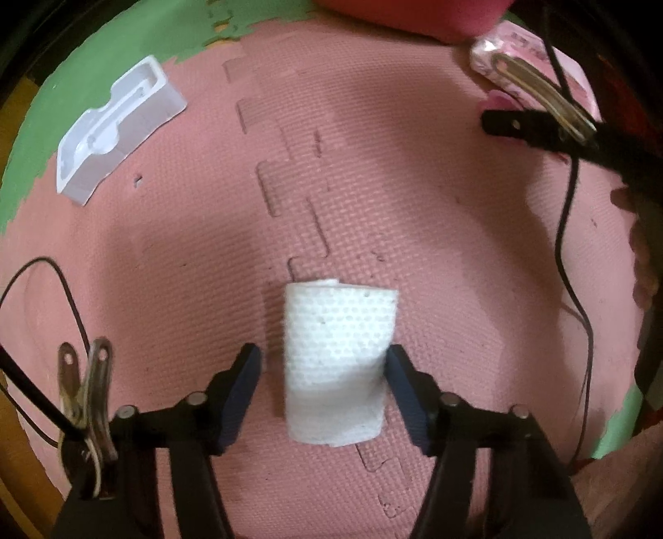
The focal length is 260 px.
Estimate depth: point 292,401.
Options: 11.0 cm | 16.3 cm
11.0 cm
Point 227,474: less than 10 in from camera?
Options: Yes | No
Yes
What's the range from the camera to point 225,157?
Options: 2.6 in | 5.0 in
5.0 in
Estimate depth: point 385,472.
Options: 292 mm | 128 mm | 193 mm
128 mm
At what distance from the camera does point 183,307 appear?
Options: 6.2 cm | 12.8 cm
12.8 cm
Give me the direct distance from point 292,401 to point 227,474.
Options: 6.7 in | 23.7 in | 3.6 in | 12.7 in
3.6 in
